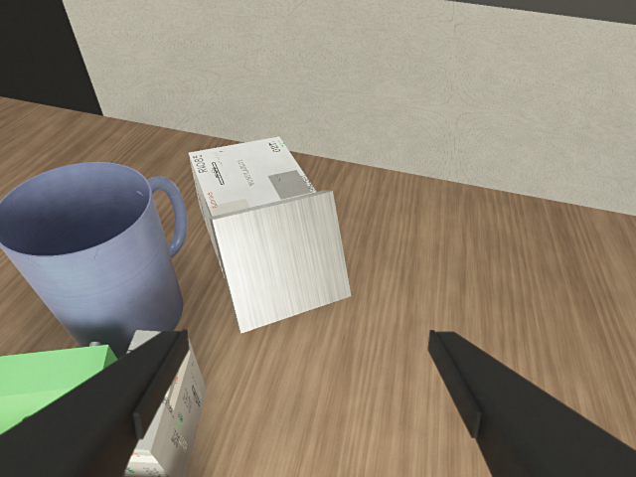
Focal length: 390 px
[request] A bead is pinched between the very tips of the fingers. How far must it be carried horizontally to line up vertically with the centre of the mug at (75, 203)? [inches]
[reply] 7.4
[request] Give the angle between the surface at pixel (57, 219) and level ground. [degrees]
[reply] 89
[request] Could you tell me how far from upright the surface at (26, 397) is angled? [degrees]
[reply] 2
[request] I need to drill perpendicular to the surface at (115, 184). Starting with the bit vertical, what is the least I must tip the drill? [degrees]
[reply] 89
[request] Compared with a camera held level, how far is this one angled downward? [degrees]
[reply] 45
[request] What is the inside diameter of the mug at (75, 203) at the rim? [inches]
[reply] 3.4
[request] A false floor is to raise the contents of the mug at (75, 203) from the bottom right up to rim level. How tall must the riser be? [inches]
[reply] 4.6
